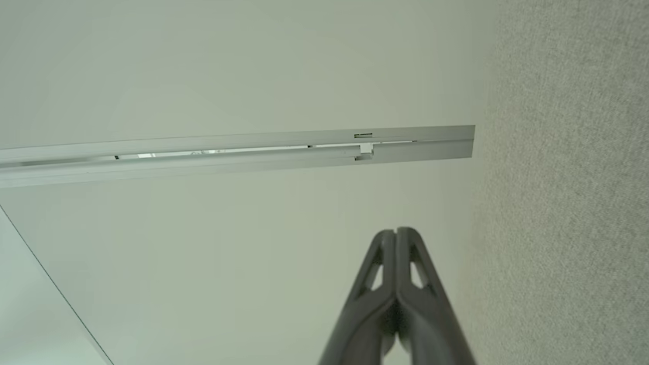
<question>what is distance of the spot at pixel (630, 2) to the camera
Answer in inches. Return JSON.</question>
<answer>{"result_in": 6.5}</answer>
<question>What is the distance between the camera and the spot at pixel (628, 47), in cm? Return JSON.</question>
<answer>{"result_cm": 16.5}</answer>
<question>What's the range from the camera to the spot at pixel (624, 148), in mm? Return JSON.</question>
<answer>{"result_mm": 168}</answer>
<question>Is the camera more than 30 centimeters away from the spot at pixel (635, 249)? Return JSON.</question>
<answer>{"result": false}</answer>
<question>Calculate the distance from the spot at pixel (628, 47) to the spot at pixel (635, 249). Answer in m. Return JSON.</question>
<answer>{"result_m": 0.098}</answer>
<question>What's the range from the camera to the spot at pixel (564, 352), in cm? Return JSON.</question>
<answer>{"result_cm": 22.3}</answer>
